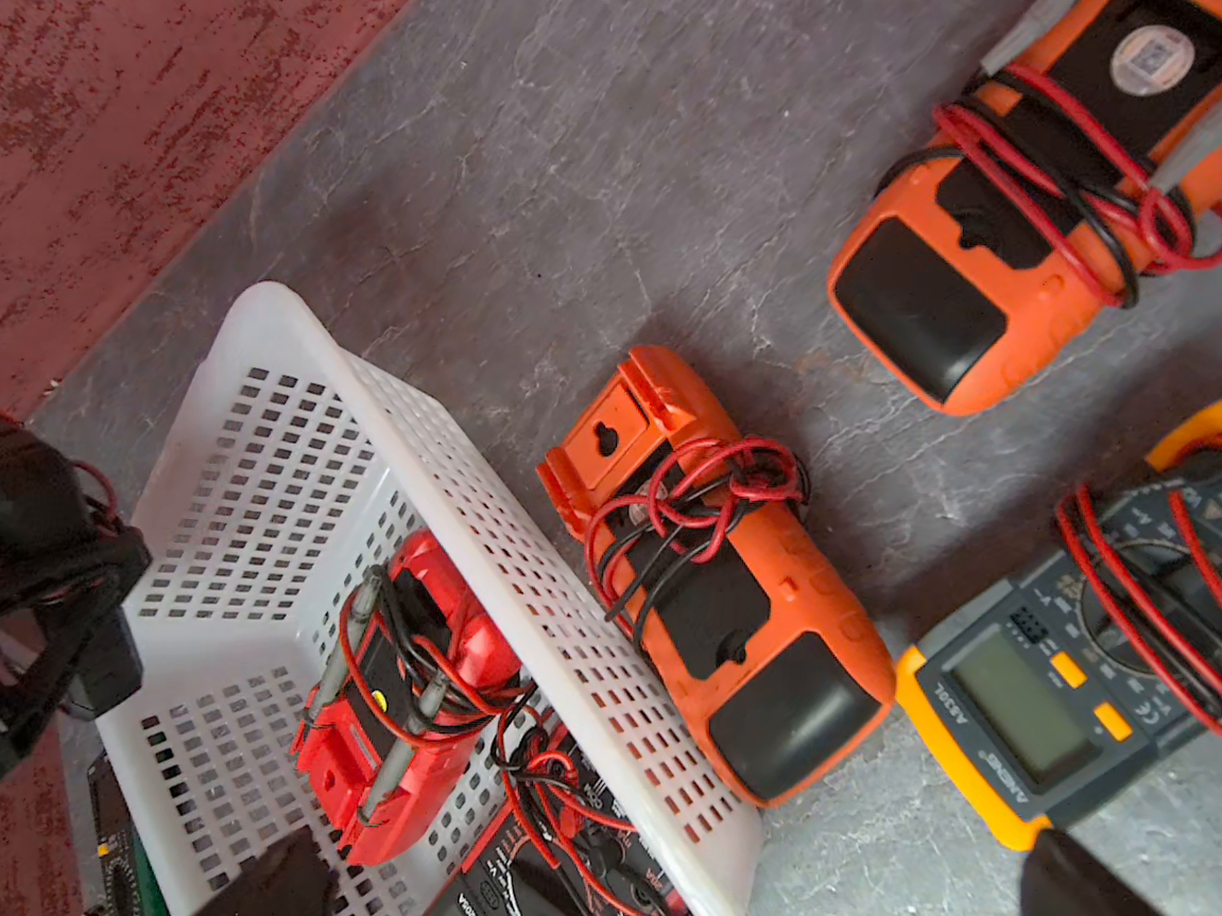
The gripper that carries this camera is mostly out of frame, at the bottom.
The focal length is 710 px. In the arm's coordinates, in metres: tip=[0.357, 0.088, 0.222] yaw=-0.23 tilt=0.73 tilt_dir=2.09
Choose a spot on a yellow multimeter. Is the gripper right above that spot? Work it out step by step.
Yellow multimeter: pixel (1111, 654)
Where the gripper would land: (934, 650)
Gap right in the image ≈ 0.052 m
Gap up in the image ≈ 0.005 m
Image right, in the arm's axes = (cos(yaw), sin(yaw)) = (cos(-0.23), sin(-0.23)) = (0.974, -0.228)
Image up, in the arm's axes = (-sin(yaw), cos(yaw)) = (0.228, 0.974)
Move = gap right × image right + gap up × image up = 0.052 × (0.974, -0.228) + 0.005 × (0.228, 0.974) = (0.052, -0.007) m
Goal = tip + move = (0.357, 0.088) + (0.052, -0.007) = (0.409, 0.081) m
Distance to move = √(0.052² + (-0.007)²) = 0.052 m
Lined up (within 0.02 m)? 0.052 ≥ 0.02, so no
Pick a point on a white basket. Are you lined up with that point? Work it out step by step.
White basket: pixel (310, 460)
Where the gripper would land: (934, 650)
Gap right in the image ≈ -0.326 m
Gap up in the image ≈ 0.069 m
Image right, in the arm's axes = (cos(yaw), sin(yaw)) = (cos(-0.23), sin(-0.23)) = (0.974, -0.228)
Image up, in the arm's axes = (-sin(yaw), cos(yaw)) = (0.228, 0.974)
Move = gap right × image right + gap up × image up = -0.326 × (0.974, -0.228) + 0.069 × (0.228, 0.974) = (-0.302, 0.142) m
Goal = tip + move = (0.357, 0.088) + (-0.302, 0.142) = (0.055, 0.230) m
Distance to move = √((-0.302)² + 0.142²) = 0.334 m
Lined up (within 0.02 m)? 0.334 ≥ 0.02, so no
